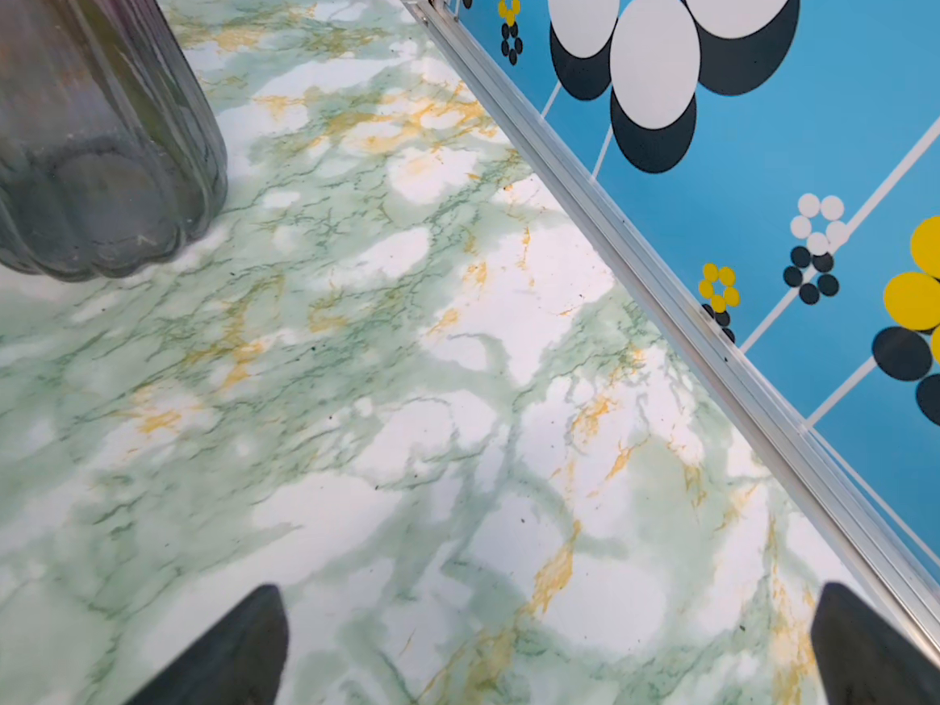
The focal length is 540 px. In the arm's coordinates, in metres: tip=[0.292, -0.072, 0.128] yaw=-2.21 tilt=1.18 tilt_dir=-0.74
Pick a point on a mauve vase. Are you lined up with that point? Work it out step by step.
Mauve vase: pixel (7, 84)
Where the gripper would land if lowered vertically: (453, 699)
Gap right in the image ≈ -0.174 m
Gap up in the image ≈ 0.142 m
Image right, in the arm's axes = (cos(yaw), sin(yaw)) = (cos(-2.21), sin(-2.21)) = (-0.597, -0.803)
Image up, in the arm's axes = (-sin(yaw), cos(yaw)) = (0.803, -0.597)
Move = gap right × image right + gap up × image up = -0.174 × (-0.597, -0.803) + 0.142 × (0.803, -0.597) = (0.218, 0.055) m
Target = tip + move = (0.292, -0.072) + (0.218, 0.055) = (0.510, -0.017) m
Length of the move = √(0.218² + 0.055²) = 0.225 m
Lined up (within 0.02 m)? 0.225 ≥ 0.02, so no
